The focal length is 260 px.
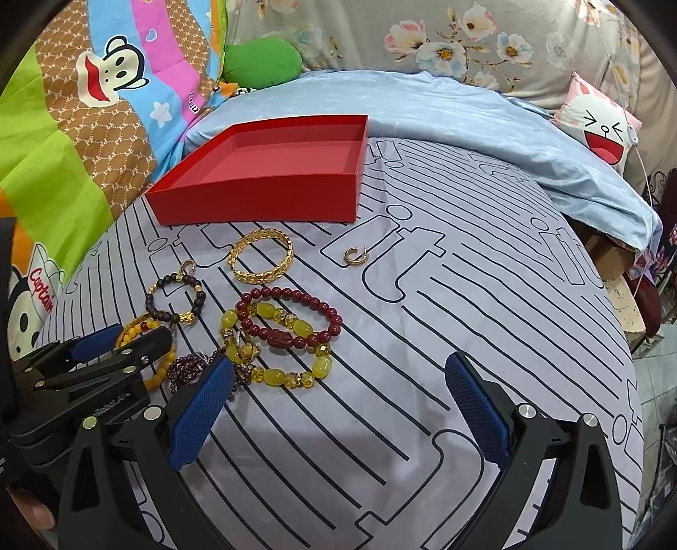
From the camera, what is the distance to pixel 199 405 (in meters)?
0.076

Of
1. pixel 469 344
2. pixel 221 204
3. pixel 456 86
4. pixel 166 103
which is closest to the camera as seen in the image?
pixel 469 344

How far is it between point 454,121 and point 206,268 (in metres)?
0.500

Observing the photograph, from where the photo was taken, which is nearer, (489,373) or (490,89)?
(489,373)

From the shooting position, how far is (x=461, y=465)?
109 millimetres

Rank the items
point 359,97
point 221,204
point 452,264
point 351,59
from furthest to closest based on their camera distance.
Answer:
point 351,59
point 359,97
point 221,204
point 452,264

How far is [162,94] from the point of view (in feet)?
1.139

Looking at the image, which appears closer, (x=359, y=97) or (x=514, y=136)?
(x=514, y=136)

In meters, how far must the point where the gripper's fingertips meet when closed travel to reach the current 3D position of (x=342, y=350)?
0.033

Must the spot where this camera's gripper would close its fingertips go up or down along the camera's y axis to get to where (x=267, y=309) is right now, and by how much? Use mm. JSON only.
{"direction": "up", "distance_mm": 20}

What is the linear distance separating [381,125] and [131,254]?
1.403 ft

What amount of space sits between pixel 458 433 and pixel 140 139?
0.590m

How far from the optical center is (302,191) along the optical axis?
0.712 feet

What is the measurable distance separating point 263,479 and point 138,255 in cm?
26.5

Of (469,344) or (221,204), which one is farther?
(221,204)

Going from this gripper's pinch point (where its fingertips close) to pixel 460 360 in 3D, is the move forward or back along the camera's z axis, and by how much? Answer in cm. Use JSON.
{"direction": "back", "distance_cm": 2.8}

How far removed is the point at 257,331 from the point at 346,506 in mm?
119

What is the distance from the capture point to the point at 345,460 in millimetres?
118

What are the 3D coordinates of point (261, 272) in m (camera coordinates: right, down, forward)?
(-0.063, -0.010, 0.208)

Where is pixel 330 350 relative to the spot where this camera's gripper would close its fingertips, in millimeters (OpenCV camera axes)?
(-7, 4, 29)

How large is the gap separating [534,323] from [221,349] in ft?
0.760

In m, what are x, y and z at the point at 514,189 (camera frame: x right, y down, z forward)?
(0.248, -0.136, 0.294)

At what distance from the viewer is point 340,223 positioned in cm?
24.2

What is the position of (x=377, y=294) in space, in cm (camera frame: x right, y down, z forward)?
(2.8, 0.7, 18.8)

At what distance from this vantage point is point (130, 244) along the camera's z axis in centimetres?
25.1

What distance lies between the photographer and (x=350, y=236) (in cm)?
22.9

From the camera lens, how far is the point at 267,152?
37.9 cm
